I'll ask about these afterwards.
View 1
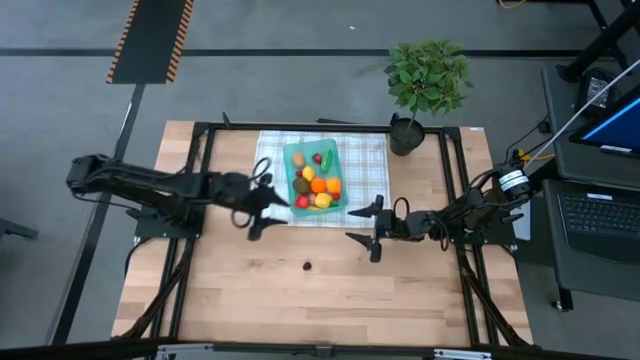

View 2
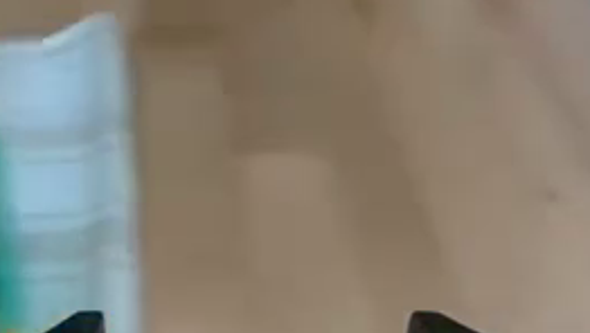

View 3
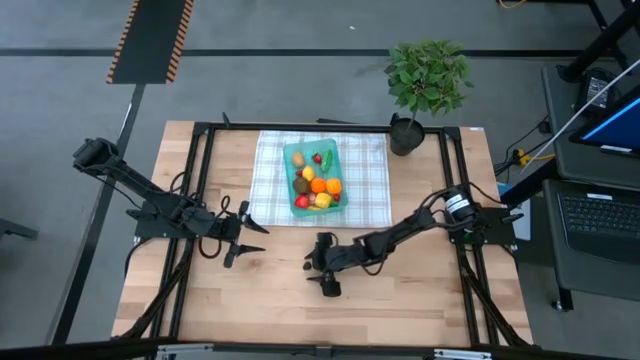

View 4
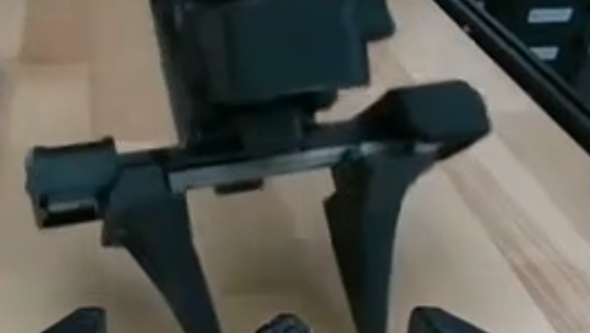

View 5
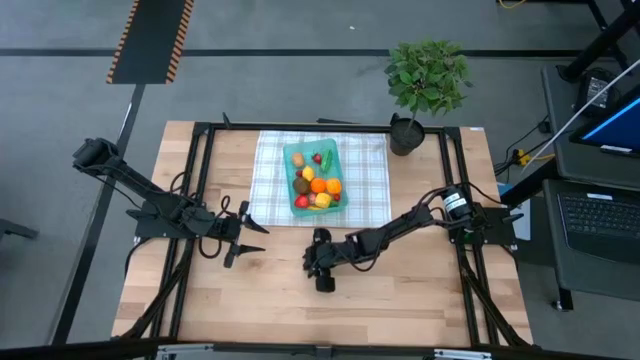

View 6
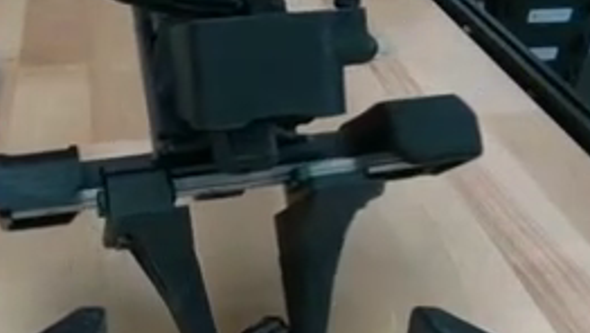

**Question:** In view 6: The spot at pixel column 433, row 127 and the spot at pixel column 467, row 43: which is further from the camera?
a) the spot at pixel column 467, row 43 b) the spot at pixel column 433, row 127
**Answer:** a

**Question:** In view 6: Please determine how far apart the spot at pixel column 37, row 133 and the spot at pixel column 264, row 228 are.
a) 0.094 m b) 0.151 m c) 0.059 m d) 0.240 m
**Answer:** b

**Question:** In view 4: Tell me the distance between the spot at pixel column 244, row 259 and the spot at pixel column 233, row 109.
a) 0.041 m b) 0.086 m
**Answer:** b

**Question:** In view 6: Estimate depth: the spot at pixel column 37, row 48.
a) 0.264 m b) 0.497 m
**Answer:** b

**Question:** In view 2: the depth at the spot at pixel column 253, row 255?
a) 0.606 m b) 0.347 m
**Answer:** b

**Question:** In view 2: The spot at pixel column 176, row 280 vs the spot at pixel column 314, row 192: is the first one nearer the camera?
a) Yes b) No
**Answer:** a

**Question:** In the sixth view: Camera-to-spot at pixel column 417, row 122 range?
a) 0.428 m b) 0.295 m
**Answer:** b

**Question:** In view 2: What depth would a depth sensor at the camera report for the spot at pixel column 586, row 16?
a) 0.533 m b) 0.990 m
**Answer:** a

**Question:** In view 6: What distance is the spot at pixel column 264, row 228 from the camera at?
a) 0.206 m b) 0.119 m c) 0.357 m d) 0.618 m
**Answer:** c

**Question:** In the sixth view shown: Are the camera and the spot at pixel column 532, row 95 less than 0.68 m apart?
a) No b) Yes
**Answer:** b

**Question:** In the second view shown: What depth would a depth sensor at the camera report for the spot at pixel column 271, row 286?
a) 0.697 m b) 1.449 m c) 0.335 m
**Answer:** c

